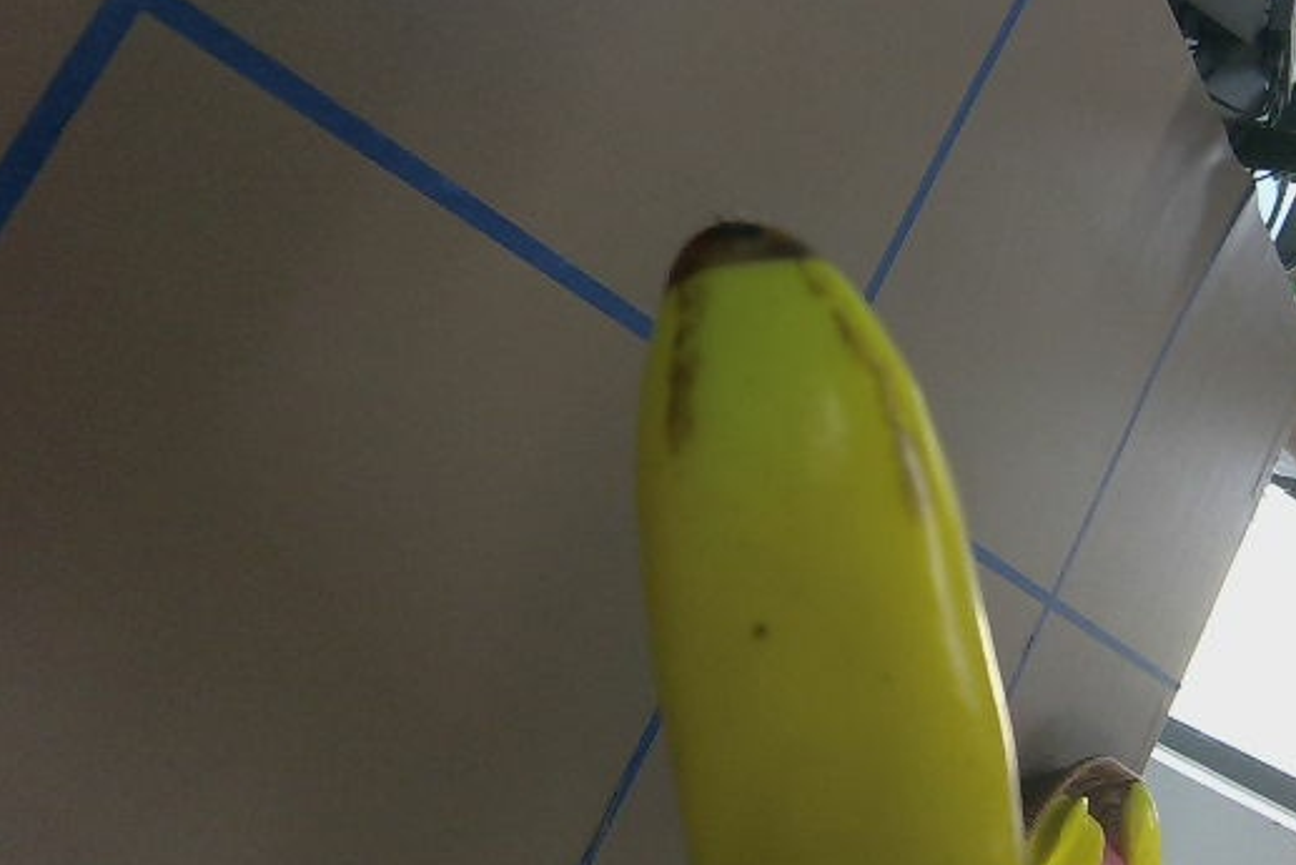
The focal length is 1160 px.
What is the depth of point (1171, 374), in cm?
99.4
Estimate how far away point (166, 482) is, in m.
0.391
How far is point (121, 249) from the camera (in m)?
0.362
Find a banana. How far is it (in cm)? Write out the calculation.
Position in the image: (823, 650)
Opposite edges: (650, 615), (969, 561)
Size in pixels = √((969 - 650)² + (615 - 561)²) = 324 px
Actual size ≈ 3.6 cm
Depth = focal length · actual size / size in pixels = 1160 · 3.6 / 324 = 12.9 cm
